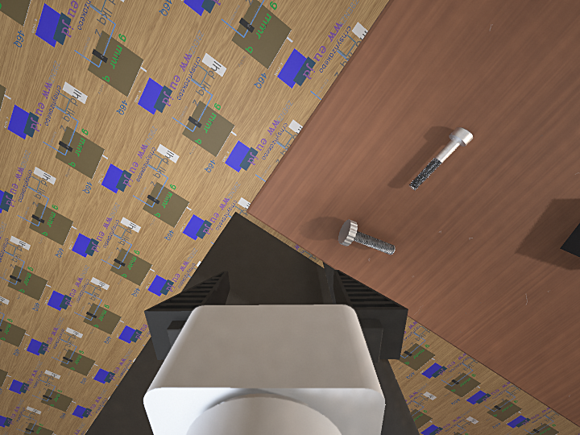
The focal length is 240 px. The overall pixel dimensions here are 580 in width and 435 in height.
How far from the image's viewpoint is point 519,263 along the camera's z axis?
0.246 meters

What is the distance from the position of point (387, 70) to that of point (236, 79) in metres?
0.840

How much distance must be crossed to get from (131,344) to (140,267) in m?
0.497

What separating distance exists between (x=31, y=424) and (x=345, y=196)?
8.277 feet

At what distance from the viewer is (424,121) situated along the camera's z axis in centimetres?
20.1

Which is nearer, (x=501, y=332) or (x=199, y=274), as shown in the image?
(x=501, y=332)

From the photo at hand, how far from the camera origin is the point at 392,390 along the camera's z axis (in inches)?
17.61

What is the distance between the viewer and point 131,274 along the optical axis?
1165mm

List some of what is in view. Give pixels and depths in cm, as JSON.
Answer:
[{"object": "bolt", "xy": [352, 234], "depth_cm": 21.1}]

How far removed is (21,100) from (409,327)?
1.948 m

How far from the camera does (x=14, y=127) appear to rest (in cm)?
94.2

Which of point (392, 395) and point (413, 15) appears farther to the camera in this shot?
point (392, 395)

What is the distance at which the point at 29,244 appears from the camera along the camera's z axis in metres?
1.113

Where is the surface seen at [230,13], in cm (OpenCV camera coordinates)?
(-19.9, -68.5, 81.7)

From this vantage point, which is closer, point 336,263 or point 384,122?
point 384,122

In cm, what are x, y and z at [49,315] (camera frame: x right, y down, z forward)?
(-123.4, 50.2, 125.0)

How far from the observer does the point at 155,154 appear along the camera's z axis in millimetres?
974

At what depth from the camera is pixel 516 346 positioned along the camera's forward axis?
28.4 cm
